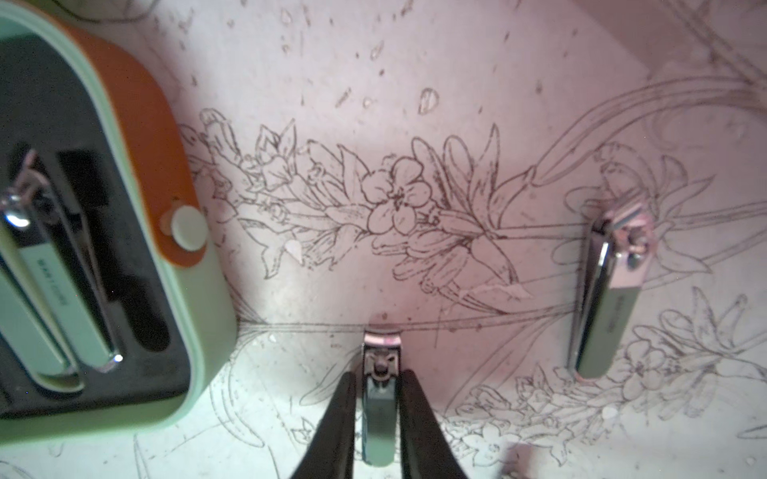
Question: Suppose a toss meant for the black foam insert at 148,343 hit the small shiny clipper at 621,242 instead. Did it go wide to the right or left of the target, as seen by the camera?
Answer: right

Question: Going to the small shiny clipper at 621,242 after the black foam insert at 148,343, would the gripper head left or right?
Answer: right

